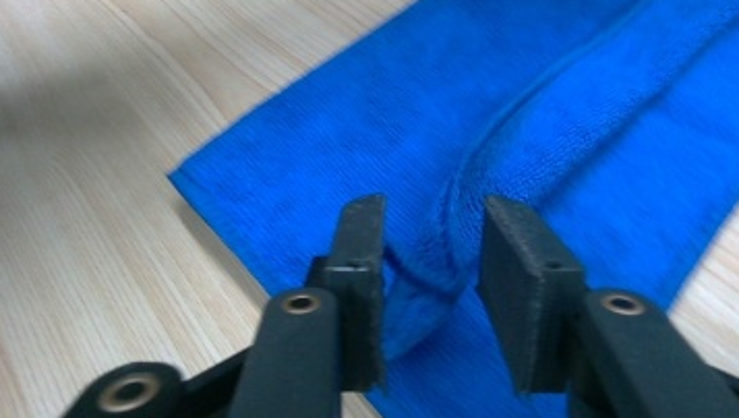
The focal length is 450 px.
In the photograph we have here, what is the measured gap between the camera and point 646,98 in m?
0.165

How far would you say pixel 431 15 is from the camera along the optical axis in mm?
200

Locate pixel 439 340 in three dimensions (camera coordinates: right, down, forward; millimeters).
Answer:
(18, 34, 117)

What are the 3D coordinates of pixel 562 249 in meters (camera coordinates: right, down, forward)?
(0.033, 0.007, 0.074)

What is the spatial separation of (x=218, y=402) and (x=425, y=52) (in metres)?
0.163

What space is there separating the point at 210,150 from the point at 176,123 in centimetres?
4.2

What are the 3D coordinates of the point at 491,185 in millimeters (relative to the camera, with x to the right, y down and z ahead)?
(39, -8, 143)

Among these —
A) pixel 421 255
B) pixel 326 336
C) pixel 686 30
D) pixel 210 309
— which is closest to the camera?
pixel 326 336

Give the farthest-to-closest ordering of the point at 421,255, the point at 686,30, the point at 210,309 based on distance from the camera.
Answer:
1. the point at 686,30
2. the point at 210,309
3. the point at 421,255

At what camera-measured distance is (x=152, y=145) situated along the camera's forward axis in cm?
19.4

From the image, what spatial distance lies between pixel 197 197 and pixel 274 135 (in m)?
0.036

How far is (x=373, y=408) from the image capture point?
0.117 metres

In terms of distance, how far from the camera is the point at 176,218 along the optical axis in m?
0.174

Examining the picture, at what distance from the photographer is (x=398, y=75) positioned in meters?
0.186

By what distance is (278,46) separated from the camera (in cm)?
21.7

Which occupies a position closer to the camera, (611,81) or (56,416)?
(56,416)

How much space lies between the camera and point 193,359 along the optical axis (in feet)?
0.477

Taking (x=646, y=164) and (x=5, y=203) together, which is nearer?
(x=646, y=164)

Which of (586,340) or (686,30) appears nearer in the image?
(586,340)

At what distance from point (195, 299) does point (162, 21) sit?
6.32 inches

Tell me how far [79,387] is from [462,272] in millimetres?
125

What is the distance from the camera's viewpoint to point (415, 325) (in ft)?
0.378

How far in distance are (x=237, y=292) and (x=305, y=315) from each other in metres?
0.097
